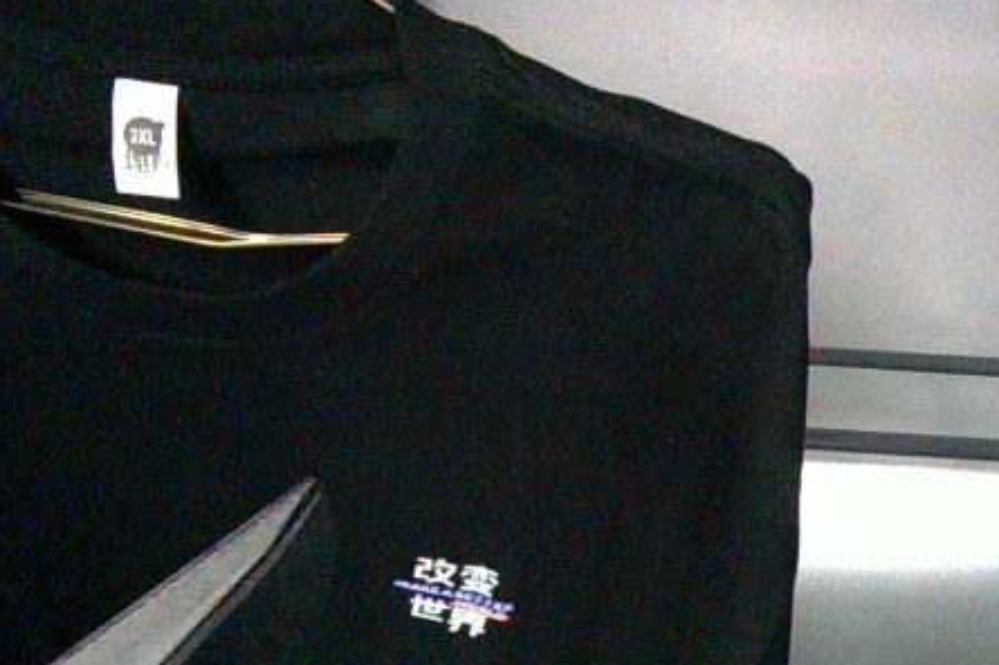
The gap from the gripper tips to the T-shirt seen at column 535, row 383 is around 19.1 centimetres.
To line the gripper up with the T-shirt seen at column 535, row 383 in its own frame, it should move 3.2 centimetres left and 8.4 centimetres down.
